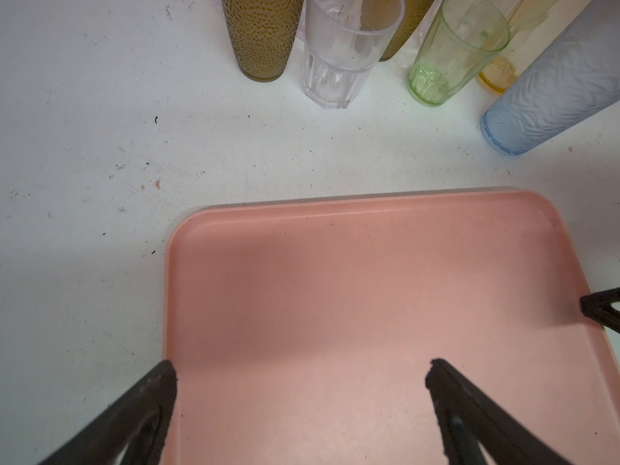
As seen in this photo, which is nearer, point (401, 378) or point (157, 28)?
point (401, 378)

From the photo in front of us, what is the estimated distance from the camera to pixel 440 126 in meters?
0.311

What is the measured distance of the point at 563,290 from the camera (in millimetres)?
274

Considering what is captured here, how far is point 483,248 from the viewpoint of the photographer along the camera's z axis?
0.270m

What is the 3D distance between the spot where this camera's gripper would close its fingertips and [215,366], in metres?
0.129

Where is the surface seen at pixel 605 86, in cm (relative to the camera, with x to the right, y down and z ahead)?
(24.2, -11.2, 22.0)

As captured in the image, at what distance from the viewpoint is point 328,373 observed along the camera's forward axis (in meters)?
0.209

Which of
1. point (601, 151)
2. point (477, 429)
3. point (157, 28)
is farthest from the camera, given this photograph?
point (601, 151)

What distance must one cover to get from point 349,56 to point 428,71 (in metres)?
0.113

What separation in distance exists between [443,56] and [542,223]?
0.200m

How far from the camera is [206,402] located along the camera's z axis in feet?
0.616

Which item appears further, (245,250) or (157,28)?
(157,28)

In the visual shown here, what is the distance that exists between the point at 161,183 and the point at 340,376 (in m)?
0.218

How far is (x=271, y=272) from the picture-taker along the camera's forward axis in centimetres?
22.3

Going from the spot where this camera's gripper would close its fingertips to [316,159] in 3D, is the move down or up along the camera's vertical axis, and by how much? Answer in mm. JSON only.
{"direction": "up", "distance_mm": 119}

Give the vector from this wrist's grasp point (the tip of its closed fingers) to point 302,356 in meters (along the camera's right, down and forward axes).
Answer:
(-0.003, 0.043, 0.114)

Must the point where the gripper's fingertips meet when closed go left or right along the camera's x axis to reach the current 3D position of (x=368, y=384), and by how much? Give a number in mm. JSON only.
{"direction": "right", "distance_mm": 51}

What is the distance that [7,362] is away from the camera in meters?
0.175

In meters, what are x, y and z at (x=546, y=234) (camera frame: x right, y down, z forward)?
(0.256, 0.002, 0.291)

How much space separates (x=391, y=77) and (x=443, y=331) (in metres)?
0.273

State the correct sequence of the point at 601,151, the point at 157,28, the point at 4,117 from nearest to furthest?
the point at 4,117 → the point at 157,28 → the point at 601,151

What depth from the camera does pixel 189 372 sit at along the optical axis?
0.626ft

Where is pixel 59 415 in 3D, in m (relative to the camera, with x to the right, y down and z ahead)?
(-0.170, 0.116, 0.173)

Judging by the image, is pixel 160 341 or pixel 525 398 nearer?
pixel 160 341

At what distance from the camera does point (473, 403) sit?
2.87 inches

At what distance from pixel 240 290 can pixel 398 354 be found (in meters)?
0.142

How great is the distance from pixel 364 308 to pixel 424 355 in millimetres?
62
